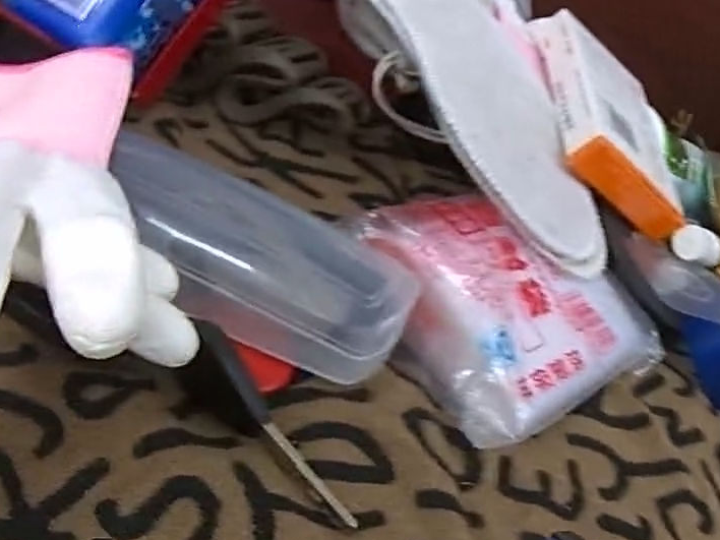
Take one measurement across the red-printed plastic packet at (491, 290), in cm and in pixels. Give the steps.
Actual span ≈ 8.8 cm
Edge pixels: (434, 197), (566, 412)
Span in the image = √((566 - 434)² + (412 - 197)²) = 252 px
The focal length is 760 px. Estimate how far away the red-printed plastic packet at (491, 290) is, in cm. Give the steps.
Distance from the camera = focal length × actual span / span in the image = 760 × 8.8 / 252 = 26.5 cm
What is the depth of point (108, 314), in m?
0.164
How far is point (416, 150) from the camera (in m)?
0.353
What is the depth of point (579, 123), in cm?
30.0
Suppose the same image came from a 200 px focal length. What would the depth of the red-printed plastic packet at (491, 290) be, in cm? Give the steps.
Distance from the camera = focal length × actual span / span in the image = 200 × 8.8 / 252 = 7.0 cm
